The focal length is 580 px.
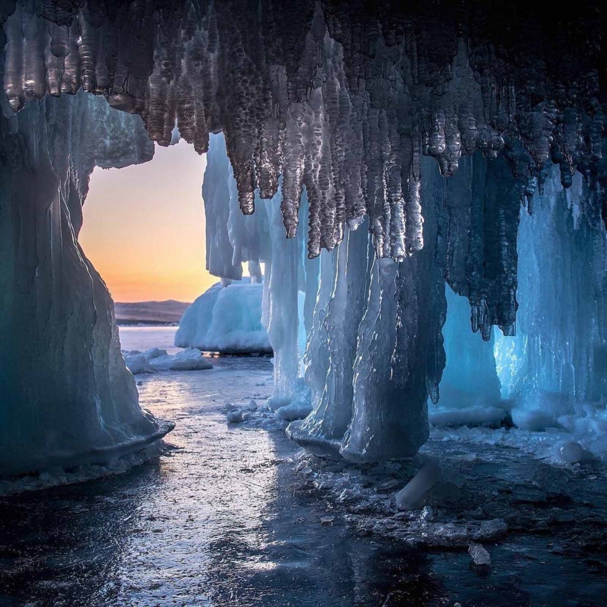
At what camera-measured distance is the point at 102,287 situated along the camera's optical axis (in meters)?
6.71

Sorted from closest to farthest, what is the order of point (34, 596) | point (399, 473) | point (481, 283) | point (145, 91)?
point (34, 596), point (145, 91), point (399, 473), point (481, 283)

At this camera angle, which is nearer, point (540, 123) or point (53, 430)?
point (540, 123)

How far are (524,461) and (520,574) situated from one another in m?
3.18

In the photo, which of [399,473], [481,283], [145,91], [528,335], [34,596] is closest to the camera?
[34,596]

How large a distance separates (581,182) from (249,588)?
6619 millimetres

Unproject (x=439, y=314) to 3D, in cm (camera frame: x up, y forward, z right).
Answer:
(-12, 608, 142)

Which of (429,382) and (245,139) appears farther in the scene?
(429,382)

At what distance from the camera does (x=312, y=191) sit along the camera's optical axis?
474cm

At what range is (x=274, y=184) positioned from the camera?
450cm

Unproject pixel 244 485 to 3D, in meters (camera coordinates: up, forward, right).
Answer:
(-1.63, 5.23, -0.52)

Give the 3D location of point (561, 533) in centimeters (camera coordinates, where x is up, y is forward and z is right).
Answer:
(-158, 400, 177)

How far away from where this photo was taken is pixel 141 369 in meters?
18.0

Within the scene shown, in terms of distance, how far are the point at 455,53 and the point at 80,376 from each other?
4590 millimetres

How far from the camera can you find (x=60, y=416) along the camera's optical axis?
5742 millimetres

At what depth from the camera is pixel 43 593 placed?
3.04 metres

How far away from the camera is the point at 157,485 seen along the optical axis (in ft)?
17.3

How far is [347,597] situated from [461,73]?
353 centimetres

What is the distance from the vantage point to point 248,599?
295 centimetres

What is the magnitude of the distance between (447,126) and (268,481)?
342 centimetres

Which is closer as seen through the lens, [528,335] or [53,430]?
[53,430]

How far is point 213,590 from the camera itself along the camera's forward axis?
120 inches

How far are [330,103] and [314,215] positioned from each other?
2.87 feet
